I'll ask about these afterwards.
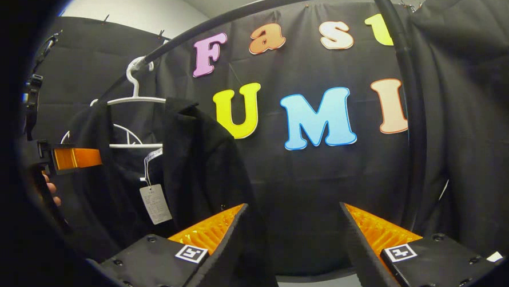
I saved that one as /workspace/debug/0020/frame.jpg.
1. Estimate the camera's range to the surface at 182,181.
29.1 centimeters
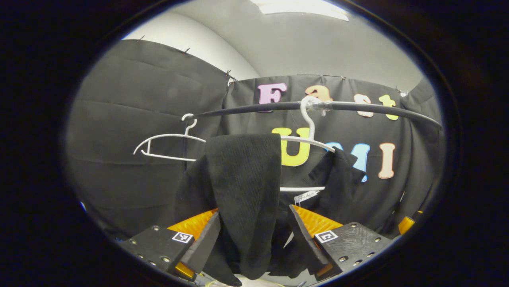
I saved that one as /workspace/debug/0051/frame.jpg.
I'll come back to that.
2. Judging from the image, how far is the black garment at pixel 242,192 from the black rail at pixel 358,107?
26.4 centimeters
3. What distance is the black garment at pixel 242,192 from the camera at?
13.4 centimeters
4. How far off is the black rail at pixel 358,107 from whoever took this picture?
17.4 centimeters
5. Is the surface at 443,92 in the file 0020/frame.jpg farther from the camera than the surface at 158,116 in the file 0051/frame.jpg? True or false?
False
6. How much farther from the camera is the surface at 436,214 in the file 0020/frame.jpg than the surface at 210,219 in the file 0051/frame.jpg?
43.9 centimeters
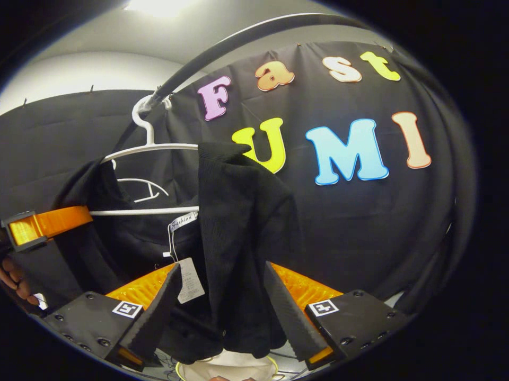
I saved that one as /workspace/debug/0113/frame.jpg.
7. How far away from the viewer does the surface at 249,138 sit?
86.0 centimeters
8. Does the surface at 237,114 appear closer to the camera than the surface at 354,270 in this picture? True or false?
False
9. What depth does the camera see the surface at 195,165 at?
97.7 centimeters
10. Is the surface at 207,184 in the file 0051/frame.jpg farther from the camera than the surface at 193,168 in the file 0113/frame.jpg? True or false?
False
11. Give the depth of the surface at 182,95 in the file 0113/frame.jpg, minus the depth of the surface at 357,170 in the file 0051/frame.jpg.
82.3 centimeters
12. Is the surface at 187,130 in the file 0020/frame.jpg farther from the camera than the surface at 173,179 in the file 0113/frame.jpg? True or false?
False
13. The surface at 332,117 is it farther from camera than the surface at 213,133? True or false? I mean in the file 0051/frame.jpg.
False
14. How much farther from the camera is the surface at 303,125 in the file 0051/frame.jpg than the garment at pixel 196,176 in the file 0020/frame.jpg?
59.9 centimeters
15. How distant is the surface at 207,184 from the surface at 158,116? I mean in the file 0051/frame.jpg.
87.1 centimeters
